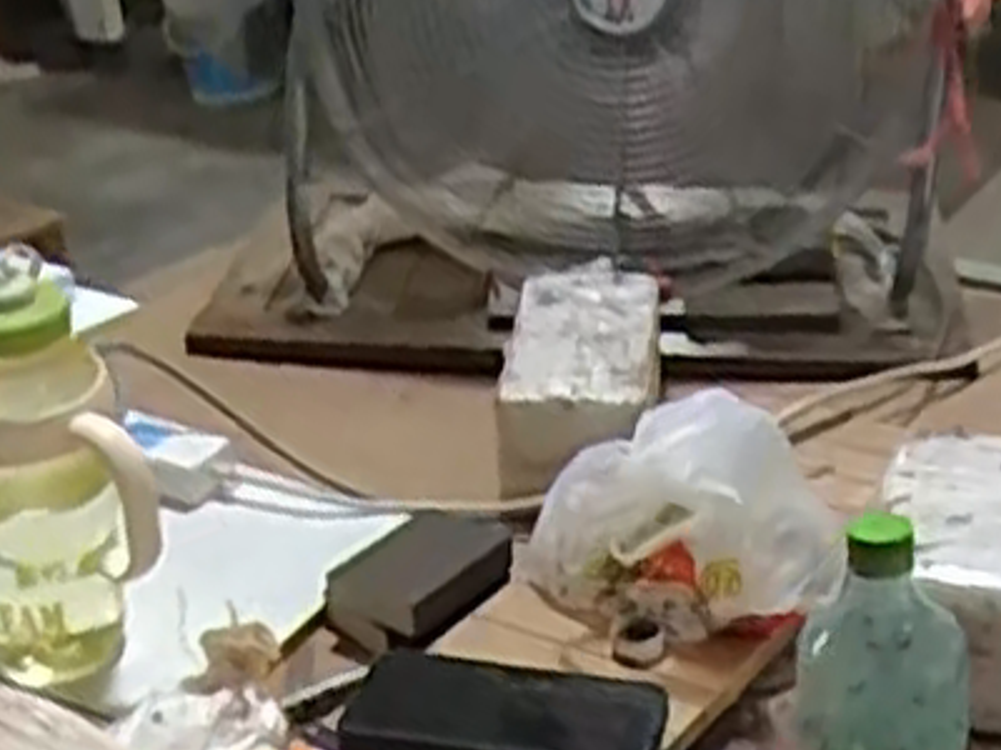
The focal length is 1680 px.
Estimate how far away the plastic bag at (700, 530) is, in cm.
102.3
